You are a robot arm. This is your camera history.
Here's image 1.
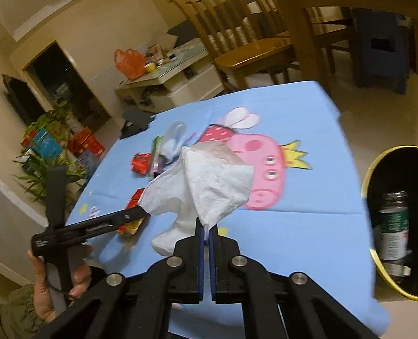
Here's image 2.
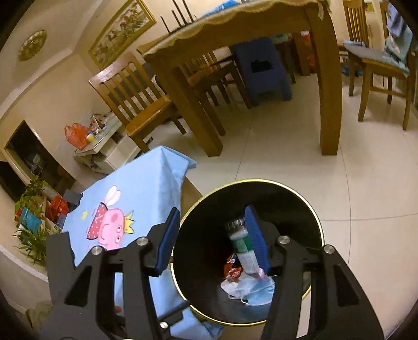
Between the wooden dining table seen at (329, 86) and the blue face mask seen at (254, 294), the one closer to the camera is the blue face mask.
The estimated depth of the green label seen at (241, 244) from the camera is 11.4 inches.
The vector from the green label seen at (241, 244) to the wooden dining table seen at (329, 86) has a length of 23.7 inches.
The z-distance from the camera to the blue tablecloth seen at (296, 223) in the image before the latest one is 7.4 inches.
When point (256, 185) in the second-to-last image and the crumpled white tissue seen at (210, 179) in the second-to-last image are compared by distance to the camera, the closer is the crumpled white tissue seen at (210, 179) in the second-to-last image.
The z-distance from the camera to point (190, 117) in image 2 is 32.8 inches.
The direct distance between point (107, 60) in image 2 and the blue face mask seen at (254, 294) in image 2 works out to 148.9 inches.
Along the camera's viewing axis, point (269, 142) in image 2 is 37.4 inches out.
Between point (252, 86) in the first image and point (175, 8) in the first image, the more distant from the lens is point (175, 8) in the first image.
